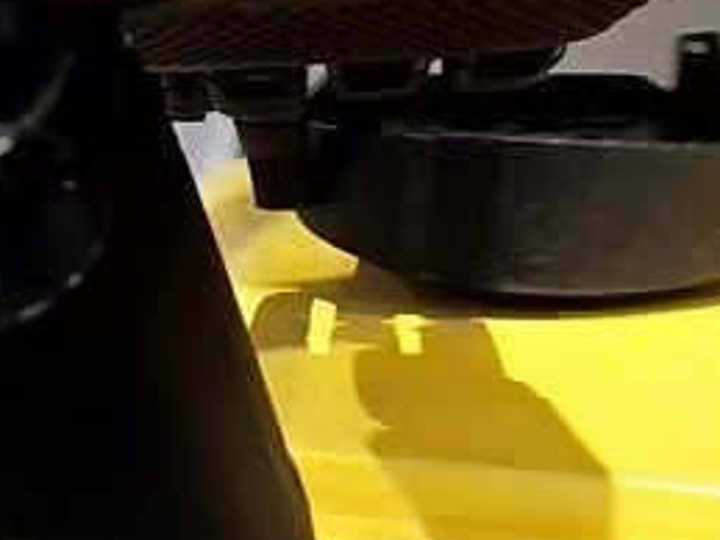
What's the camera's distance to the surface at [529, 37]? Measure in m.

about 0.085 m

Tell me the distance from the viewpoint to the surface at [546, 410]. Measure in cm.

about 16.2 cm

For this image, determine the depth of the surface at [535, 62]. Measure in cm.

about 9.7 cm

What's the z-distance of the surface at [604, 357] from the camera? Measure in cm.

about 17.8 cm

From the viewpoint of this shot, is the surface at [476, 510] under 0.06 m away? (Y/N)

N

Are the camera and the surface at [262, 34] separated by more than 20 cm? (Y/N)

N

